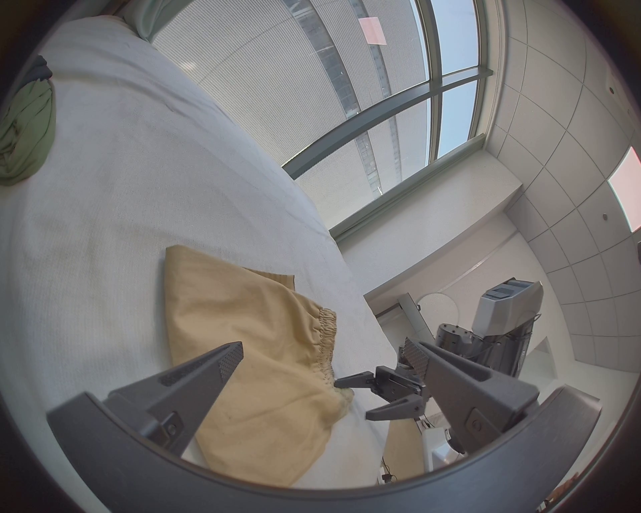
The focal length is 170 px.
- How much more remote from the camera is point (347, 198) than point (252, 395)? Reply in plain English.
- Relative to point (252, 395), point (347, 198) is further back by 1.755 metres.
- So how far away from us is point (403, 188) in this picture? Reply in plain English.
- Relative to the camera, point (403, 188) sits at a depth of 1.800 metres.
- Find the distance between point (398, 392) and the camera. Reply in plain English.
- The distance between the lens and point (398, 392) is 0.195 metres.
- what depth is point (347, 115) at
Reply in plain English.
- The distance from the camera to point (347, 115) is 1.127 metres.
